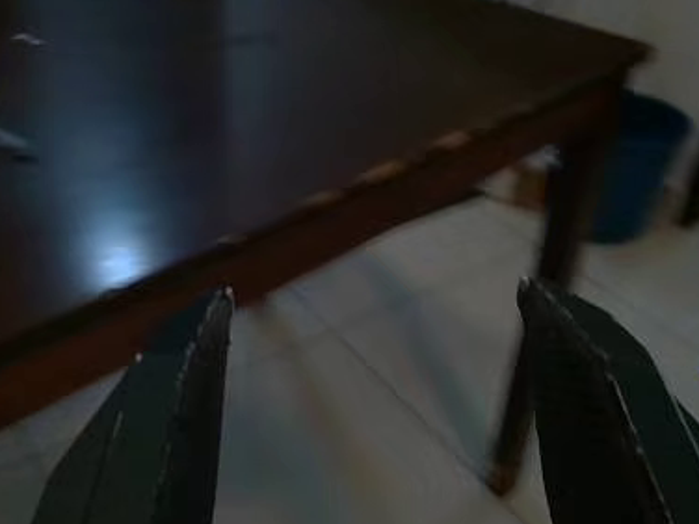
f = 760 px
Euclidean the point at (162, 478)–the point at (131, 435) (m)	0.007
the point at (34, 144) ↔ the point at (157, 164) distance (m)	0.093
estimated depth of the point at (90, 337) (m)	0.386
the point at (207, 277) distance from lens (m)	0.428
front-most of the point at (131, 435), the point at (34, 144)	point at (131, 435)
